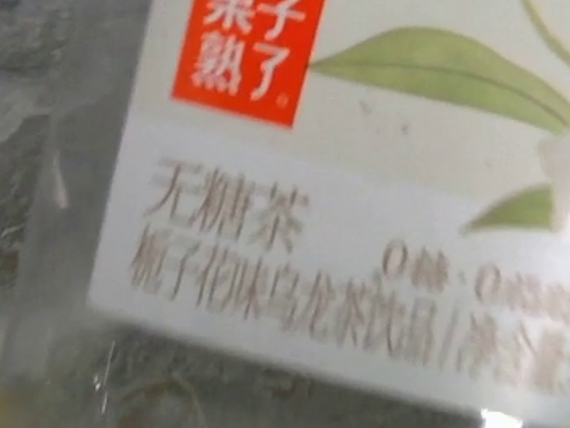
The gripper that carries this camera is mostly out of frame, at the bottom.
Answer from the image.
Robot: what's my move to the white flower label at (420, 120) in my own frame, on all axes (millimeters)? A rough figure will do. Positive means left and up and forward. [-13, 54, -20]
